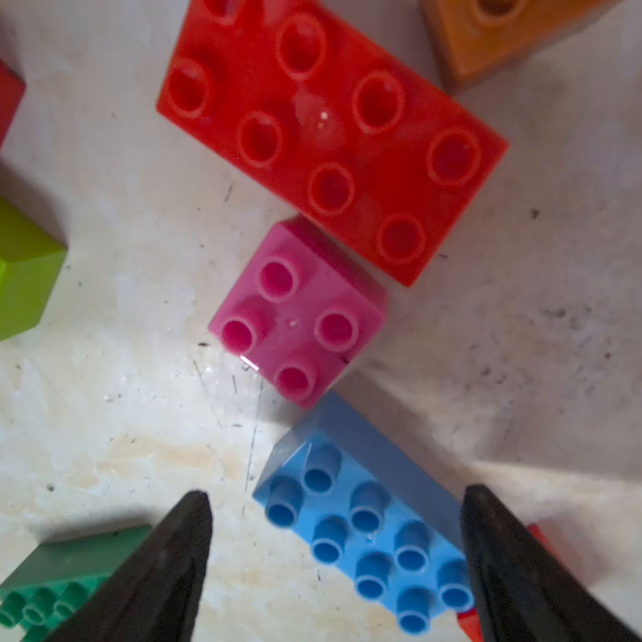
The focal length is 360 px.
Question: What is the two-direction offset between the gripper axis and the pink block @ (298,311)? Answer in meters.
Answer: Left 0.008 meters / up 0.052 meters.

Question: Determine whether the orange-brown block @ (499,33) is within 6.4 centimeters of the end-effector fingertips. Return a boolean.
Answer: False

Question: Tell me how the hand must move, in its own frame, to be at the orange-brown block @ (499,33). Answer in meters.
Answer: Right 0.028 meters / up 0.101 meters / forward 0.013 meters.

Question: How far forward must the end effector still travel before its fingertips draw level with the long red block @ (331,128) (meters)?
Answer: 0.014 meters.

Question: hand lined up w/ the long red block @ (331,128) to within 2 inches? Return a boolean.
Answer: False

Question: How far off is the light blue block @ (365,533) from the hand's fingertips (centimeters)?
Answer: 0.9 centimeters.

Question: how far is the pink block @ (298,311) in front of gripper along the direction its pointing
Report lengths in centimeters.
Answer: 1.1 centimeters.

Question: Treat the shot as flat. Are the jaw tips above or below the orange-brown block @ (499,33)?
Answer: Below.

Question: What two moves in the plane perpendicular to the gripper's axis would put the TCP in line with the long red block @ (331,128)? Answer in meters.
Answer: Left 0.001 meters / up 0.087 meters.

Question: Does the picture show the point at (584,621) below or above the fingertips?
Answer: Below.

